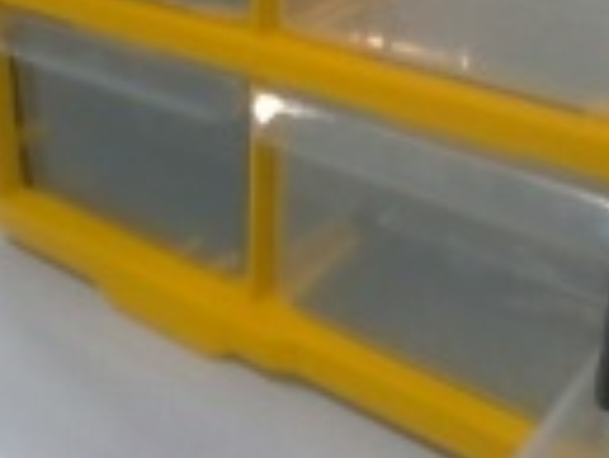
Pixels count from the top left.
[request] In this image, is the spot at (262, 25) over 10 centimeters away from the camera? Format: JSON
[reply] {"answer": true}
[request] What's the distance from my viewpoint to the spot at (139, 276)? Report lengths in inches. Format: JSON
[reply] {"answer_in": 14.3}
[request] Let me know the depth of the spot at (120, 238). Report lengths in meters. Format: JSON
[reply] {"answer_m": 0.379}
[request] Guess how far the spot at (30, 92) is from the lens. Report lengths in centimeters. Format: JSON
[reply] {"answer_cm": 38.0}
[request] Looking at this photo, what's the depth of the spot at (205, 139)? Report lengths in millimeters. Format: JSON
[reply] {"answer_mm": 338}
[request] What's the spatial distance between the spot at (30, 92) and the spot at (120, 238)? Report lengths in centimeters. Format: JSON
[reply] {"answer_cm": 6.6}
